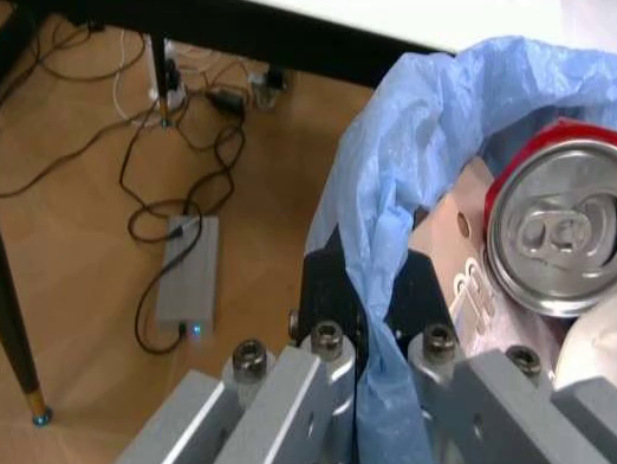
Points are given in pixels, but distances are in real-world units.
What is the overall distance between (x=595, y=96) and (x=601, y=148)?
0.043 metres

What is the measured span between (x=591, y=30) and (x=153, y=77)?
1.386 metres

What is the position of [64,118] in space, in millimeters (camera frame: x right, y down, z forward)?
(-778, -270, 1253)

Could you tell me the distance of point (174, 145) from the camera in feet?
4.141

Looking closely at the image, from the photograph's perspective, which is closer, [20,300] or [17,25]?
[20,300]

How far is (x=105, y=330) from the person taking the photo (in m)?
0.929

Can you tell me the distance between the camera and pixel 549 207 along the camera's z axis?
4.97 inches

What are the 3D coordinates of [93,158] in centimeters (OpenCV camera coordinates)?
(-65.1, -16.8, 118.9)

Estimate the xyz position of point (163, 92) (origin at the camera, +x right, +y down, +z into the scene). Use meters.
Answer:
(-0.448, -0.323, 1.208)

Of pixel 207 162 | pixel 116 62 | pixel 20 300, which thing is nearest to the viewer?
pixel 20 300

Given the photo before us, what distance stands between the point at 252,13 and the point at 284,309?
31.42 inches

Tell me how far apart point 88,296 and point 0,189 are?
38.4 centimetres

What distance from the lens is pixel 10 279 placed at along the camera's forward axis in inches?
23.58

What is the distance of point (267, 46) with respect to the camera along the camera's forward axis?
28.4cm

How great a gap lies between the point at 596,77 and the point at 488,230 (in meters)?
0.068

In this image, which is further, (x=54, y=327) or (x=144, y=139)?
(x=144, y=139)

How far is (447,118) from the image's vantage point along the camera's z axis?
0.131 m

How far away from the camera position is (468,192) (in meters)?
0.142

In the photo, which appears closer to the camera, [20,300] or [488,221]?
[488,221]

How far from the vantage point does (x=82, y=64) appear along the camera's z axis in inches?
54.95

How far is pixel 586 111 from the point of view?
149 mm

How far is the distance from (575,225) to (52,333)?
3.474 ft

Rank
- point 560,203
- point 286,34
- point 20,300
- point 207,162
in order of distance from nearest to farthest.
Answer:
1. point 560,203
2. point 286,34
3. point 20,300
4. point 207,162
